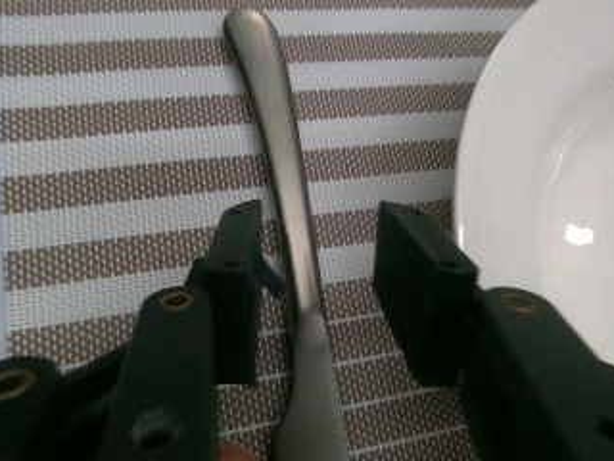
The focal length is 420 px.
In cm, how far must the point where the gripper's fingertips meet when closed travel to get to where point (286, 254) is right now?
2.2

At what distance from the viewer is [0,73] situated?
12.6cm

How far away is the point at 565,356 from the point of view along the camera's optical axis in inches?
2.48

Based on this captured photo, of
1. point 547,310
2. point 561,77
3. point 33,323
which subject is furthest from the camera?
point 561,77

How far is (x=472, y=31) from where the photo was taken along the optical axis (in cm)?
17.2

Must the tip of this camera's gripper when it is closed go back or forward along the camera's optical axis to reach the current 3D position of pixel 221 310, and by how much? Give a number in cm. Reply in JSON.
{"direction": "back", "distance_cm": 3.6}

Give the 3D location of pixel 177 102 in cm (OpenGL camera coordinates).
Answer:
(-4.4, 4.3, -13.7)

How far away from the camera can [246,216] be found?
3.79 inches

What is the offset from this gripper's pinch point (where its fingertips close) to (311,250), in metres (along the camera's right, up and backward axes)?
(-0.001, -0.004, -0.021)

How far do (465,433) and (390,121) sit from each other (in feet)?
0.35

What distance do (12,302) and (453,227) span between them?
0.12 m

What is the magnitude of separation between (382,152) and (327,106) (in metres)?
0.03

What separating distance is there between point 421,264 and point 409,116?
0.289 feet

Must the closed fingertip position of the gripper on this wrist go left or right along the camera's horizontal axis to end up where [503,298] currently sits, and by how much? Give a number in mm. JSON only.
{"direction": "right", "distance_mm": 33}

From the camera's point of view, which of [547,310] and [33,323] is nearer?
[547,310]

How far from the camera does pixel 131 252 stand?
122mm

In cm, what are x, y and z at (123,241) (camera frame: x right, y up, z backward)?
(-5.6, -0.3, -12.3)

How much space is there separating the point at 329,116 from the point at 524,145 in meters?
0.06

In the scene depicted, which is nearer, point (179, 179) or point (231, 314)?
point (231, 314)

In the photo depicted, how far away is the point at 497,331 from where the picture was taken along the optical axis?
68mm

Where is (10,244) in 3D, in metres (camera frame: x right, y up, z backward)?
(-0.087, -0.004, -0.115)

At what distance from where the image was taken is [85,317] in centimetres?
11.6

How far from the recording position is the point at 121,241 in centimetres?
12.3

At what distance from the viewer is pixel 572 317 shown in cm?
14.2

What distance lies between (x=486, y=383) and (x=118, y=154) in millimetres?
117

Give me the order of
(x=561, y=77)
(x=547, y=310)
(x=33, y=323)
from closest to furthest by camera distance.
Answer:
(x=547, y=310), (x=33, y=323), (x=561, y=77)

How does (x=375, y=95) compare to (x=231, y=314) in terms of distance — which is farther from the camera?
(x=375, y=95)
